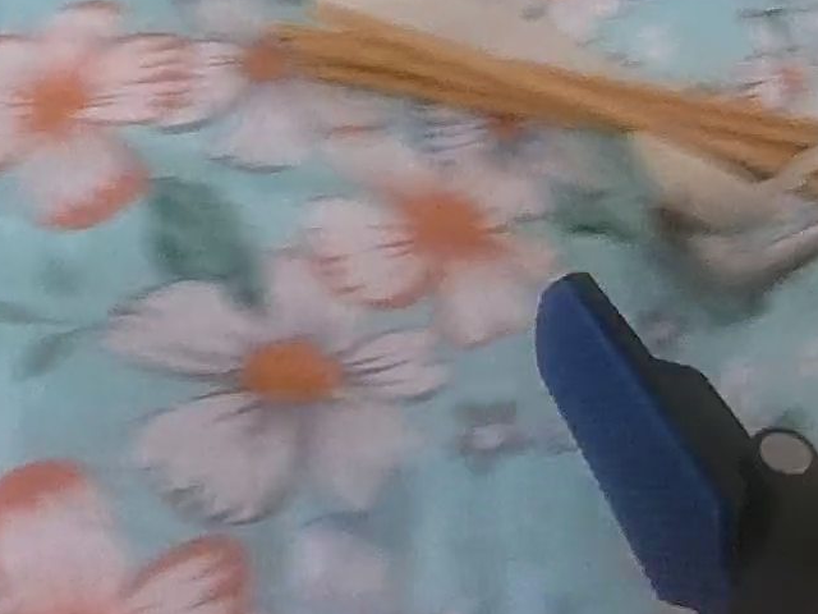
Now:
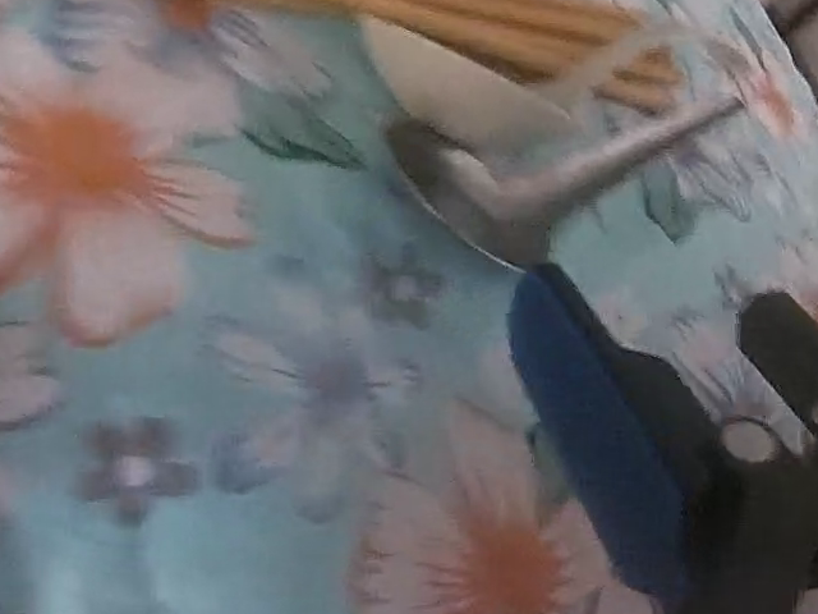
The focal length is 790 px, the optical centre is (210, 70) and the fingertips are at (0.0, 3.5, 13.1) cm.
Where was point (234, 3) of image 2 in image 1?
[538, 122]
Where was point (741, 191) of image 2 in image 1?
out of view
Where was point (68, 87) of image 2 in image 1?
[435, 178]
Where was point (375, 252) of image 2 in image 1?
[643, 302]
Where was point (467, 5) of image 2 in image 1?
[704, 122]
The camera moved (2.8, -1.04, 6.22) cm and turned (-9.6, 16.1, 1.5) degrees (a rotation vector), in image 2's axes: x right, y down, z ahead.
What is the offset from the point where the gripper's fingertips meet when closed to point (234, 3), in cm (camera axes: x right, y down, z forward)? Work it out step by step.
Match in image 1: (538, 122)
Lens distortion: too large to triangulate
Estimated depth ≈ 18.3 cm
Right of the camera = (x − centre x) × depth / focal length = (234 − 210) × 18.3 / 790 = 0.6 cm
Down from the camera = (y − centre y) × depth / focal length = (3 − 70) × 18.3 / 790 = -1.6 cm
From the fingertips = (right, down, depth) − fingertips = (0.6, -1.6, 18.3) − (0.0, 3.5, 13.1) = (0.6, -5.1, 5.2) cm
Between the fingers? no
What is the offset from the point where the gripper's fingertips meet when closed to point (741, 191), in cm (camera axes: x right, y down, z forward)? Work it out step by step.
Match in image 1: out of view, so can't triangulate
Estimated depth ≈ 21.6 cm
Right of the camera ≈ 17.6 cm
Down from the camera ≈ 4.0 cm
From the fingertips = (right, down, depth) − fingertips = (17.6, 4.0, 21.6) − (0.0, 3.5, 13.1) = (17.6, 0.5, 8.5) cm
Between the fingers? no
